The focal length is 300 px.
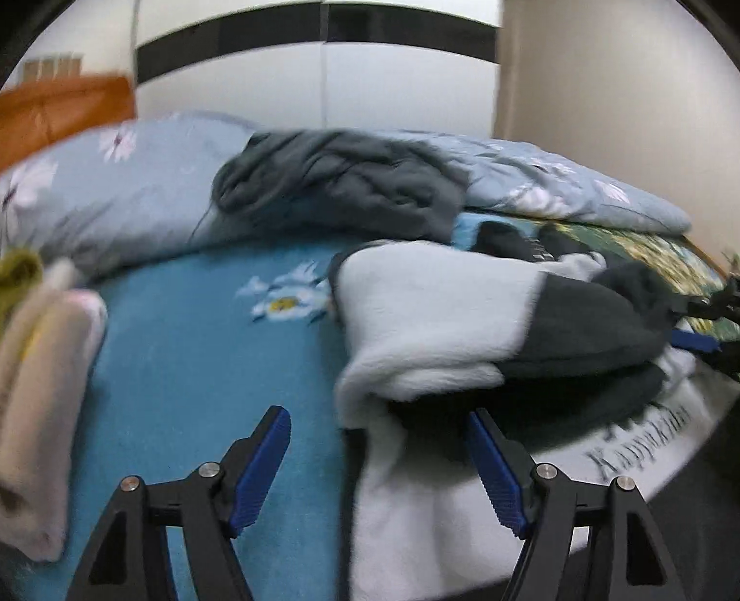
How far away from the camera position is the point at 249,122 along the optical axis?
1.12 meters

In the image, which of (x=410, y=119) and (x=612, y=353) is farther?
(x=410, y=119)

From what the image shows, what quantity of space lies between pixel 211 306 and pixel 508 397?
26.0 centimetres

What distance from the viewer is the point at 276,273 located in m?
0.30

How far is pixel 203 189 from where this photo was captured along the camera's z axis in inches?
14.66

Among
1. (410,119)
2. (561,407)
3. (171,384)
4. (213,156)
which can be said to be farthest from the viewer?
(410,119)

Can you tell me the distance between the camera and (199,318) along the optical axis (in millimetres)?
245

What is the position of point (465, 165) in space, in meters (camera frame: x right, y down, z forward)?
(0.168, -0.247, 0.478)

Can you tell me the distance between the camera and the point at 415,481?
0.400ft

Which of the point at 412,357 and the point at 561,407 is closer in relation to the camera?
the point at 412,357

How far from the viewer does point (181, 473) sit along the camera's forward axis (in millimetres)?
129

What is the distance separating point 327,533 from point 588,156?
8.908ft

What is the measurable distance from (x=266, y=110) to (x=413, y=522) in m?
1.70

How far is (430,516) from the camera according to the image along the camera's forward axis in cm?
10.7

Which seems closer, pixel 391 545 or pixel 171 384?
pixel 391 545

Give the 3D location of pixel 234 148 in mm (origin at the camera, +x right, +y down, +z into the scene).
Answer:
(-458, -529, 847)

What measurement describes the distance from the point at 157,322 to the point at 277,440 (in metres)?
0.23

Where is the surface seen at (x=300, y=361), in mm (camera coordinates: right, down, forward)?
(-50, 43, 206)

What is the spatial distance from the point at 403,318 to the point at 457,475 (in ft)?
0.27

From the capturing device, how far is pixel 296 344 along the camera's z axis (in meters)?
0.22

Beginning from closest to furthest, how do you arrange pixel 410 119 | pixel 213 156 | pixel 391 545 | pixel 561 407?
pixel 391 545 < pixel 561 407 < pixel 213 156 < pixel 410 119

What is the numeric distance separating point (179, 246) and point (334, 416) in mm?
314

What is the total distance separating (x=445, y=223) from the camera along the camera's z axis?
0.33 m
